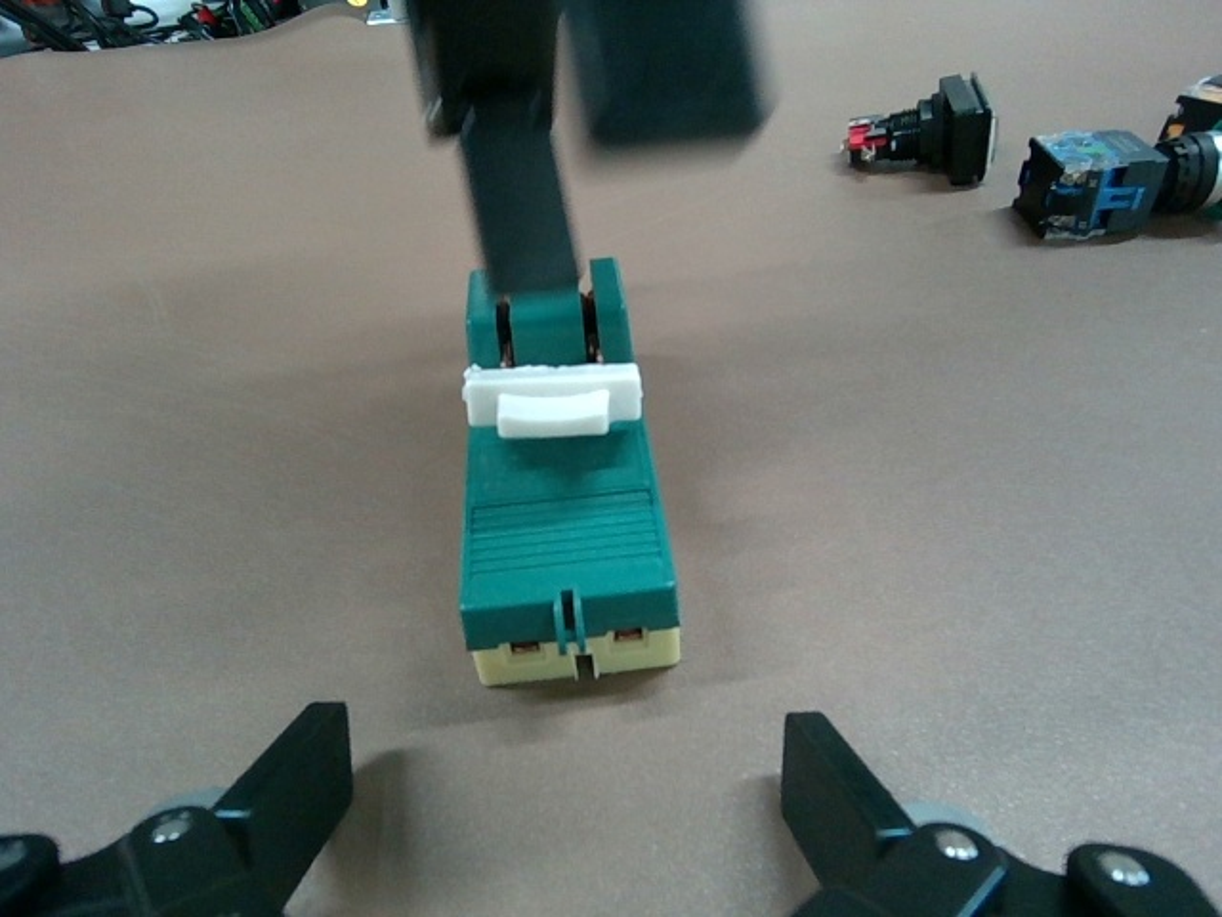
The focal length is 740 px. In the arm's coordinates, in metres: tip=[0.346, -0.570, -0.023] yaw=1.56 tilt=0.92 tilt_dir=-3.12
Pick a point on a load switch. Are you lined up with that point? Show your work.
Load switch: pixel (564, 545)
Going straight down, the gripper lands at: (570, 746)
Gap right in the picture ~ 0.002 m
Gap up in the picture ~ 0.022 m
Picture right, in the arm's axes = (cos(yaw), sin(yaw)) = (cos(1.56), sin(1.56)) = (0.011, 1.000)
Picture up, in the arm's axes = (-sin(yaw), cos(yaw)) = (-1.000, 0.011)
Move = gap right * picture right + gap up * picture up = 0.002 * (0.011, 1.000) + 0.022 * (-1.000, 0.011) = (-0.022, 0.002) m
Goal = tip + move = (0.346, -0.570) + (-0.022, 0.002) = (0.324, -0.568) m
Distance to move = sqrt((-0.022)**2 + 0.002**2) = 0.022 m
Lined up (within 0.02 m)? 0.022 >= 0.02, so no
